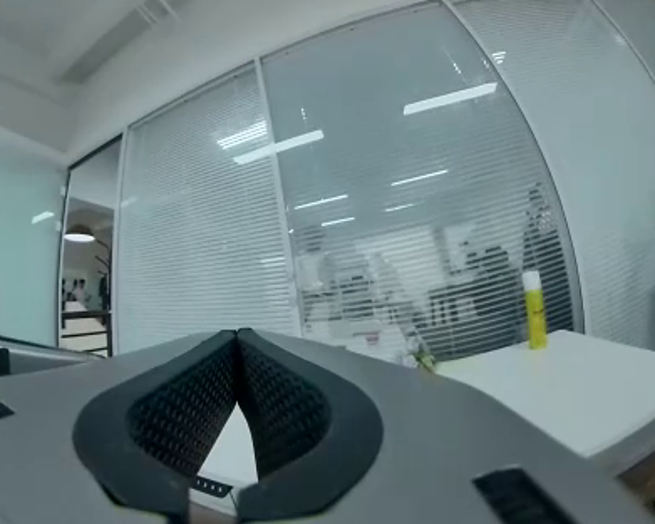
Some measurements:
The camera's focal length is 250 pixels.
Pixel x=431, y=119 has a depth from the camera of 93.0cm.
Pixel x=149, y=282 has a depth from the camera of 111.0cm.
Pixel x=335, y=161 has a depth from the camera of 99.3cm.
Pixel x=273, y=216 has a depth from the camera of 102.3cm.
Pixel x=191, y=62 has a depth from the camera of 111.9cm.
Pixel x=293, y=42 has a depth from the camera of 102.1cm.
